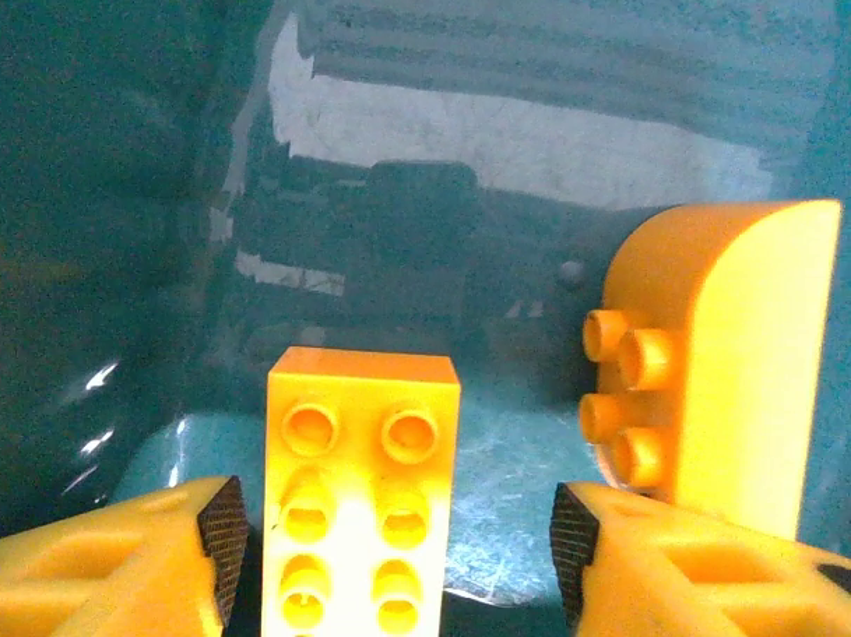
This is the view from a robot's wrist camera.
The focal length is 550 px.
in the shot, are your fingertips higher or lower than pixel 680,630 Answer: higher
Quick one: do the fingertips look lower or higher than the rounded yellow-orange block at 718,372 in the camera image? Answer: lower
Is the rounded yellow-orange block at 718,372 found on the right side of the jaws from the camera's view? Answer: yes
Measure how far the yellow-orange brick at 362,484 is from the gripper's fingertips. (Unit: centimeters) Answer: 1 cm
